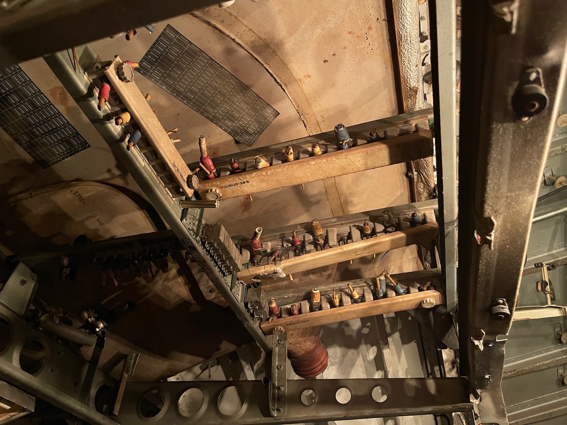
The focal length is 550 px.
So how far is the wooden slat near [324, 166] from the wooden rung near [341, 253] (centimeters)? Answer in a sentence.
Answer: The Euclidean distance from the wooden slat near [324, 166] to the wooden rung near [341, 253] measures 12.8 cm.
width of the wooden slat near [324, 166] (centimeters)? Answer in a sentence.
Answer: Side to side, the width of the wooden slat near [324, 166] is about 2.7 cm.
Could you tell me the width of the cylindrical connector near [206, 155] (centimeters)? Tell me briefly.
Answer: The cylindrical connector near [206, 155] is approximately 1.0 cm in width.
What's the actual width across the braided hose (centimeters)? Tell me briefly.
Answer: The estimated width of the braided hose is 1.7 cm.
